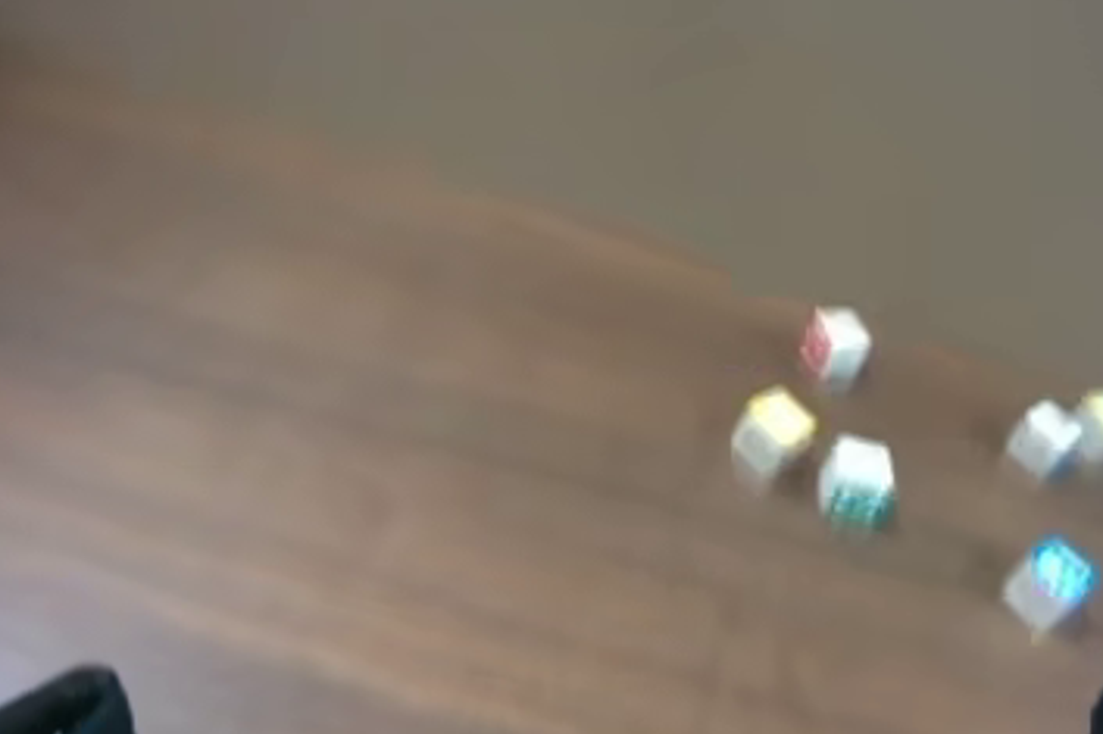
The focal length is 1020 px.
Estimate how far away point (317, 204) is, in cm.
64.0
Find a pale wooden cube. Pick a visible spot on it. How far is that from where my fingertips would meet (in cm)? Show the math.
Where the fingertips would meet: pixel (622, 719), depth ~ 9.5 cm
Pale wooden cube: pixel (835, 345), depth ~ 62.6 cm
Ahead = object depth - fingertip depth = 62.6 - 9.5 = 53.1 cm
Right of the fingertips ~ 12.6 cm
Down from the fingertips ~ -4.3 cm
Straight-line distance = sqrt(ahead**2 + right**2 + down**2) = sqrt(53.1**2 + 12.6**2 + (-4.3)**2) = 54.7 cm
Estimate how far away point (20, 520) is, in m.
0.415
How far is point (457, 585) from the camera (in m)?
0.450
